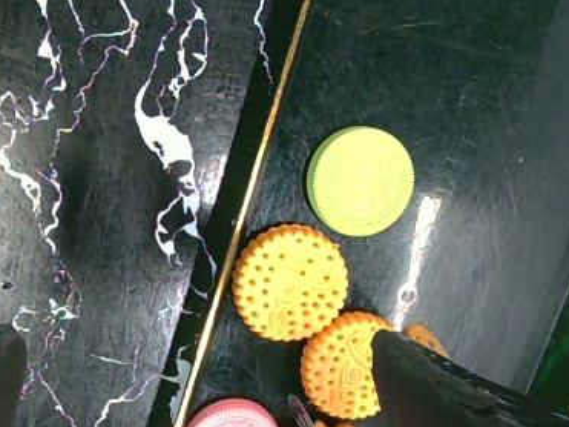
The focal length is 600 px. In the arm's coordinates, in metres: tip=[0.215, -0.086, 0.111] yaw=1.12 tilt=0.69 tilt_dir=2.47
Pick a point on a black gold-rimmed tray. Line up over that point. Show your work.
Black gold-rimmed tray: pixel (514, 88)
Spot straight below the gripper: (160, 262)
Error right in the image ≈ 0.153 m
Error up in the image ≈ 0.074 m
Image right, in the arm's axes = (cos(yaw), sin(yaw)) = (cos(1.12), sin(1.12)) = (0.436, 0.900)
Image up, in the arm's axes = (-sin(yaw), cos(yaw)) = (-0.900, 0.436)
Move = error right × image right + error up × image up = 0.153 × (0.436, 0.900) + 0.074 × (-0.900, 0.436) = (0.000, 0.170) m
New position = tip + move = (0.215, -0.086) + (0.000, 0.170) = (0.215, 0.084) m
Distance to move = √(0.000² + 0.170²) = 0.170 m
Lined up to begin with (within 0.02 m)? 0.170 ≥ 0.02, so no
